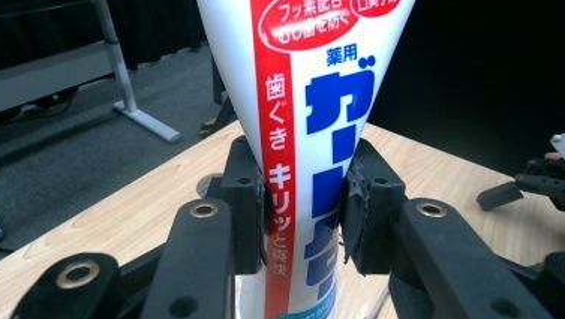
Give the depth of the tube near (303, 158) relative to the camera.
0.084 m.

From the surface at (146, 93), how far is the tube near (303, 158)?
2.075 m.

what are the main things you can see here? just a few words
toothpaste tube, black gripper jaws, wooden tabletop, grey metal stand, dark carpet

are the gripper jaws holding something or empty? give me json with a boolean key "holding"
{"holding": true}

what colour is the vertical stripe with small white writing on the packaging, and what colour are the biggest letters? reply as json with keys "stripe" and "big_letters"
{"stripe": "red", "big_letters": "blue"}

